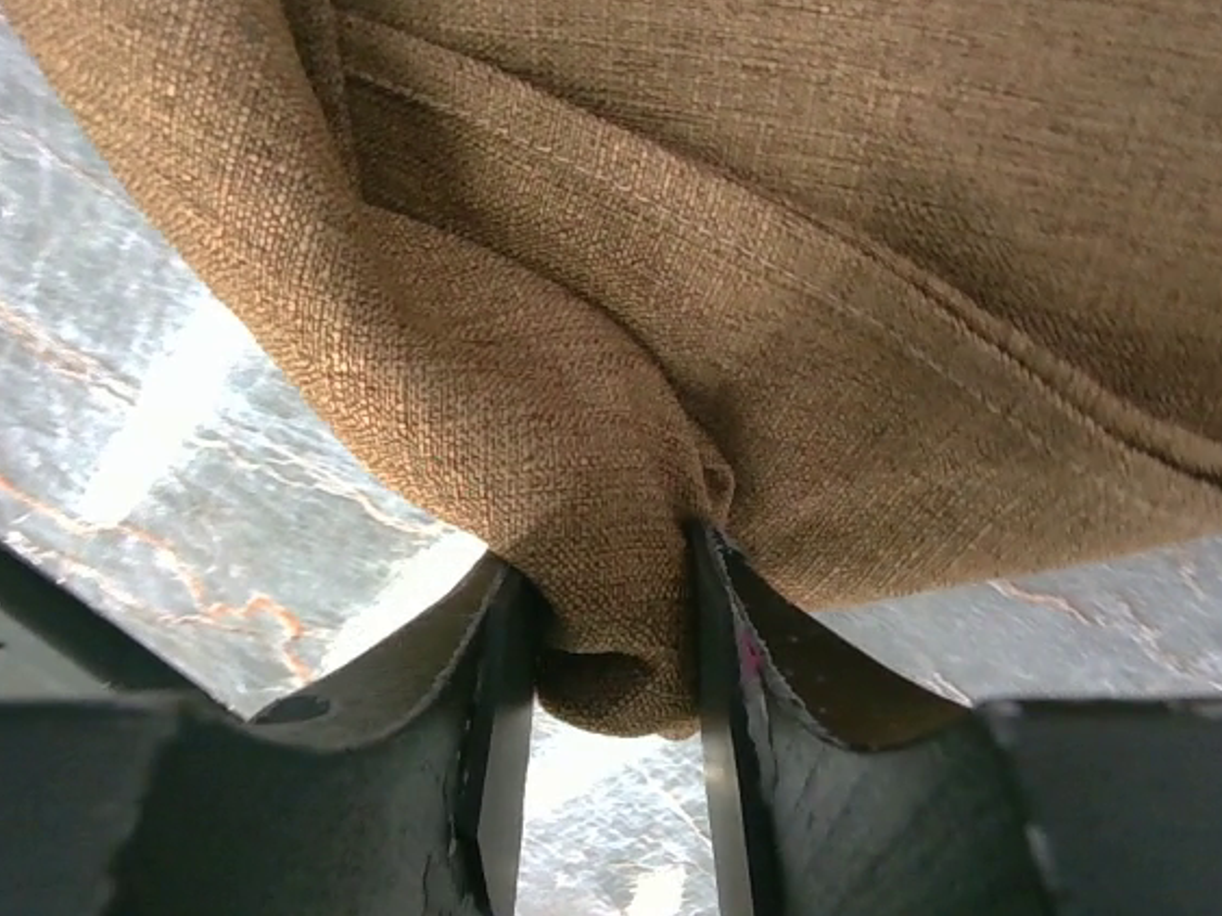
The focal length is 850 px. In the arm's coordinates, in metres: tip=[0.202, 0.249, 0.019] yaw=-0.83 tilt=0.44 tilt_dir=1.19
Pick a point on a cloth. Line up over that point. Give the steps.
Cloth: at (873, 237)
Going straight down, the gripper lands at: (614, 541)
Gap right in the picture ≈ 0.038 m
Gap up in the picture ≈ 0.053 m
Picture right, in the arm's axes = (cos(yaw), sin(yaw)) = (cos(-0.83), sin(-0.83)) = (0.675, -0.738)
Picture up, in the arm's axes = (-sin(yaw), cos(yaw)) = (0.738, 0.675)
Move = gap right × picture right + gap up × picture up = 0.038 × (0.675, -0.738) + 0.053 × (0.738, 0.675) = (0.065, 0.008) m
Target = tip + move = (0.202, 0.249) + (0.065, 0.008) = (0.267, 0.257) m
Length of the move = √(0.065² + 0.008²) = 0.065 m
Lined up before the move (within 0.02 m)? 0.065 ≥ 0.02, so no
